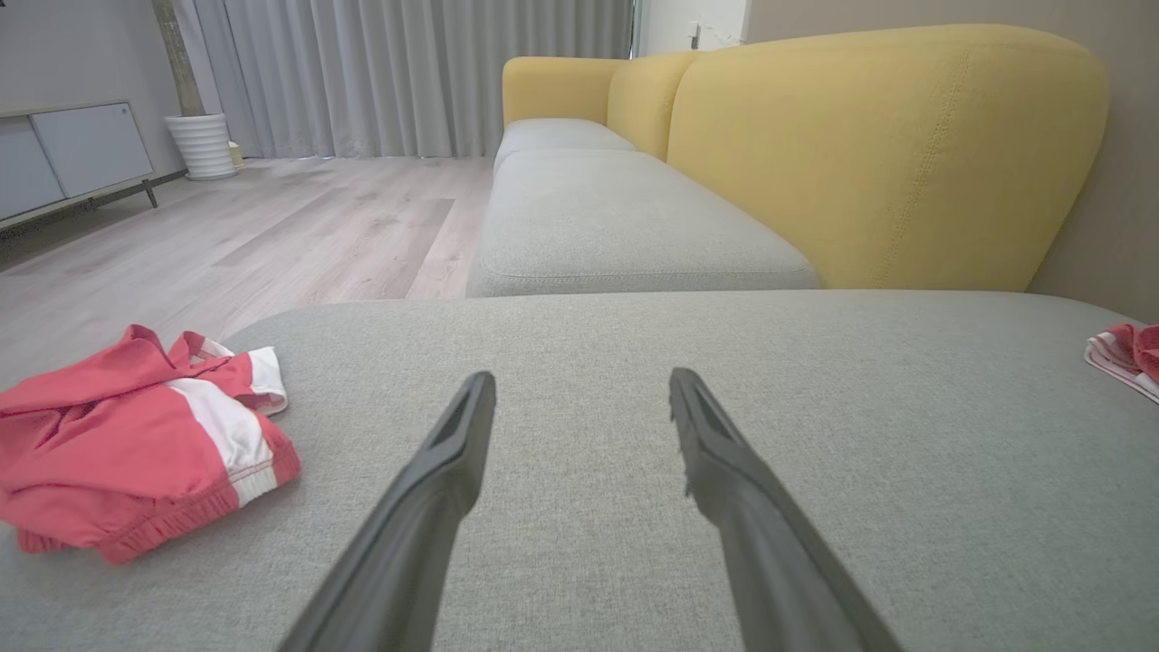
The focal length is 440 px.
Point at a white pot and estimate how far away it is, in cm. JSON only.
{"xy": [205, 139], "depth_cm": 262.3}
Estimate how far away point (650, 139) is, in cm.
170.4
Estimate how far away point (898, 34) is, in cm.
64.3
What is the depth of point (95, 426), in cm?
25.4
